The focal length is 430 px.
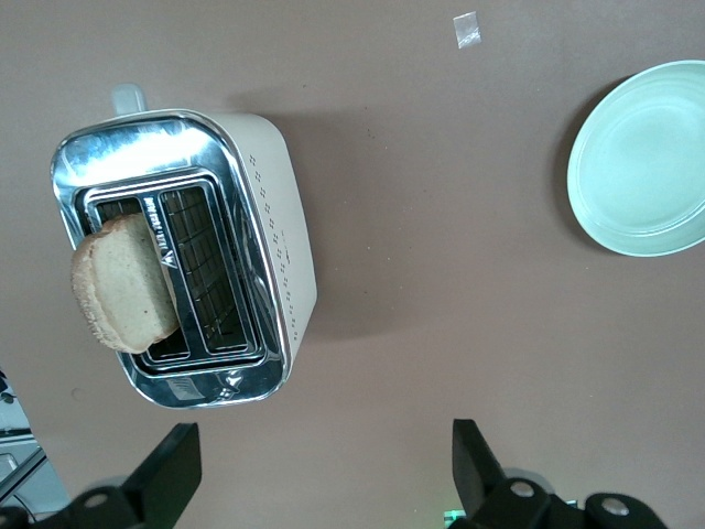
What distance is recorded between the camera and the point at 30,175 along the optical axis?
0.508 meters

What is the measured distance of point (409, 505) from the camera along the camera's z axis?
0.649m

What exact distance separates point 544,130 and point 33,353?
0.722 meters

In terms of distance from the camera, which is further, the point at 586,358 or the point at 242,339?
the point at 586,358

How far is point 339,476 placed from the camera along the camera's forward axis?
0.637m

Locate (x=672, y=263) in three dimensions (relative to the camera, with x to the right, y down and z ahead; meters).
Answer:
(0.375, -0.006, 0.501)

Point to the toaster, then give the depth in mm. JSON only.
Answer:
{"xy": [192, 254], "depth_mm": 356}

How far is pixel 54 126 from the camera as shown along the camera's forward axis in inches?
19.18

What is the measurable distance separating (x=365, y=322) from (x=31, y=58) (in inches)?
18.92

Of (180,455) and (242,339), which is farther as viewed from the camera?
(242,339)

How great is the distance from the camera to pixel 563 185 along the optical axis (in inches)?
18.87

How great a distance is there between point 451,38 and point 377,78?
0.085 m

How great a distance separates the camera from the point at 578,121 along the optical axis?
0.457m

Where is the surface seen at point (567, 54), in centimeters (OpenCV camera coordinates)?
(21.8, -22.1, 43.6)

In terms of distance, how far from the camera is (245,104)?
469 mm

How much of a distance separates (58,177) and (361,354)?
38.4cm

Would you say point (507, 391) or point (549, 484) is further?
point (549, 484)

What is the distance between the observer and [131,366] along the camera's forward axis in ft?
1.205
